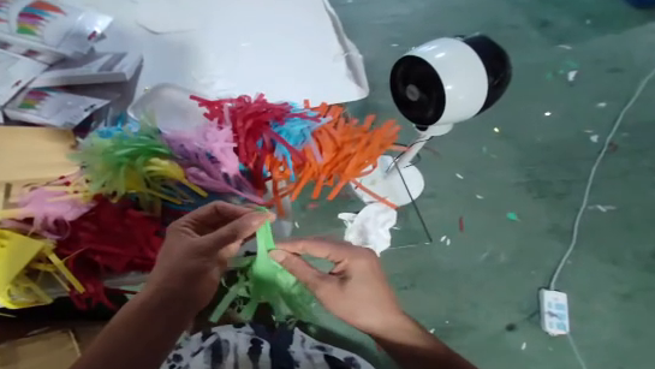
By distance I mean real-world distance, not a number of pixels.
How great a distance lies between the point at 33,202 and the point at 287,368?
0.501 metres

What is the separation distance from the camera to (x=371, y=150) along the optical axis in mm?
711

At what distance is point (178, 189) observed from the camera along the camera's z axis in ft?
1.963

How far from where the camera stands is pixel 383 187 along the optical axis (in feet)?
5.101

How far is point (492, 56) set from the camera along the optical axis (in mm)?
937

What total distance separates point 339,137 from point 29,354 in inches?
31.17

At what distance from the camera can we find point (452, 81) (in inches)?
40.34

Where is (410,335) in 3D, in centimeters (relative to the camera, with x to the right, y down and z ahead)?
(6.5, 16.5, 32.2)

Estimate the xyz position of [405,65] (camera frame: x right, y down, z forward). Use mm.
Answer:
(165, -360, 982)

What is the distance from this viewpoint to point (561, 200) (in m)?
1.825

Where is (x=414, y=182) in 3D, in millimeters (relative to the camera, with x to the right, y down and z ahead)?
(325, -3, 1643)

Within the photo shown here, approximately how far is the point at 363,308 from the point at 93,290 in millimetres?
447

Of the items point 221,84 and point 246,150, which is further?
point 221,84

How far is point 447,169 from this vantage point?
1.841 metres

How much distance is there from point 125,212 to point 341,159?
0.387 metres

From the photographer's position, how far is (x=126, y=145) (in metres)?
0.547

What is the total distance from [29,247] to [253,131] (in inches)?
17.13

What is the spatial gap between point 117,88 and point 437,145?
5.015ft

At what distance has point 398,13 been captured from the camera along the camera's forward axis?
2115mm
